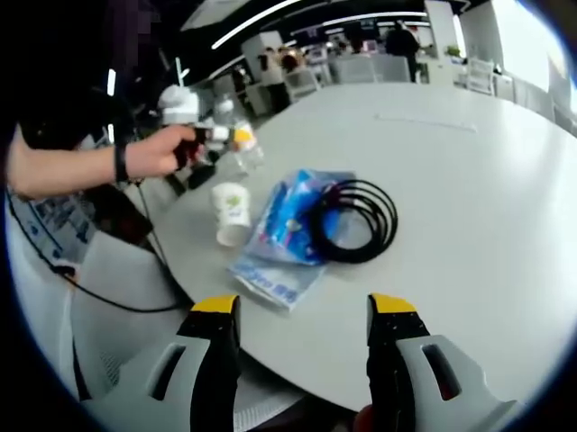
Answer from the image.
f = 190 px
1. Before I do anything, I need to know how wide the paper cup at 229,211 is. (Unit: meters)
0.050 m
2. depth from camera for the paper cup at 229,211
(Unit: meters)
0.256 m
